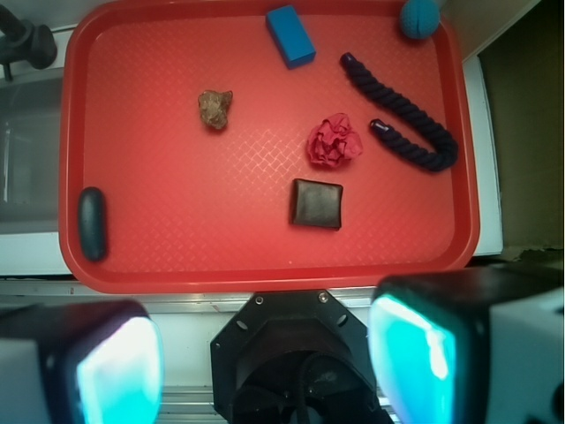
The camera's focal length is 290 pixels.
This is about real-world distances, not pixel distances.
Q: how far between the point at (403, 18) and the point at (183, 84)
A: 9 inches
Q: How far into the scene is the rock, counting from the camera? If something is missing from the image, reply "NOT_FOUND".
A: 10 inches
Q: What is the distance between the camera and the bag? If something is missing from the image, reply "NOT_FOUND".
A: NOT_FOUND
